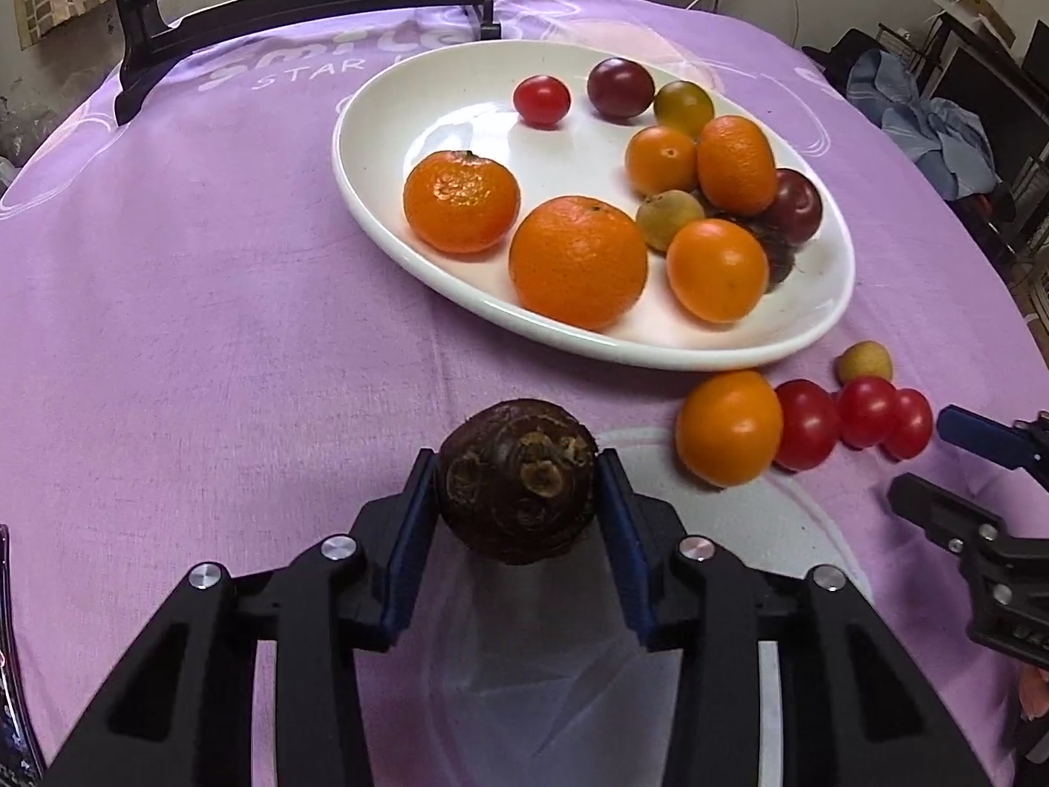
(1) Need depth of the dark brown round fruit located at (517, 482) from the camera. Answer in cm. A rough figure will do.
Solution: I'd estimate 10 centimetres.
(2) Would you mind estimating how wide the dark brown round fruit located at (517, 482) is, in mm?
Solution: I'd estimate 38 millimetres.
